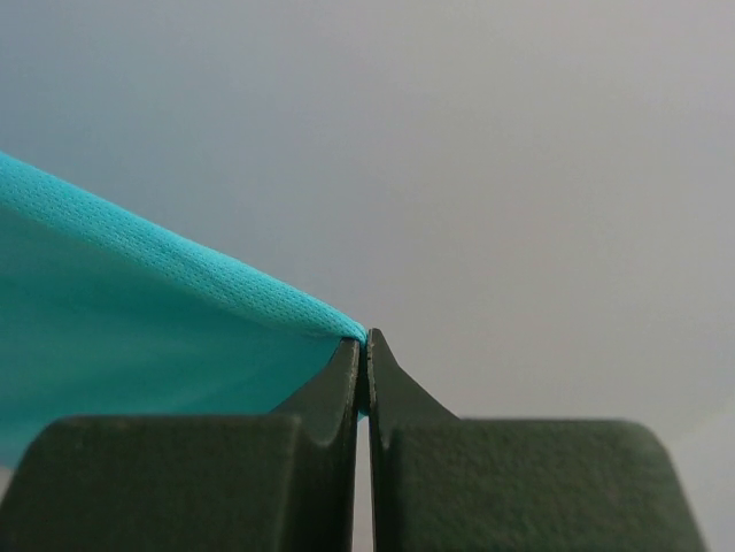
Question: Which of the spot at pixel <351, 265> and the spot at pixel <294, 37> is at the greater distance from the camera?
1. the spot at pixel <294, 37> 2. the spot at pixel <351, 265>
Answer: 2. the spot at pixel <351, 265>

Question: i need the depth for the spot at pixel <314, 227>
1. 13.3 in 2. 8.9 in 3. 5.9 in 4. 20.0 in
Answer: 1. 13.3 in

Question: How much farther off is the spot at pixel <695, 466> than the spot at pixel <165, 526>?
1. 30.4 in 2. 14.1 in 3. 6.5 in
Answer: 2. 14.1 in

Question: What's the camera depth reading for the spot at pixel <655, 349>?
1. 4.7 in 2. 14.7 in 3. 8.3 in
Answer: 2. 14.7 in

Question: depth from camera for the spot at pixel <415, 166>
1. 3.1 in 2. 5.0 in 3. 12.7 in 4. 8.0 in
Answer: 3. 12.7 in

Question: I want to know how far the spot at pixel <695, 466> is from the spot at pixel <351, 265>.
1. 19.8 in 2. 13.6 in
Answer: 2. 13.6 in

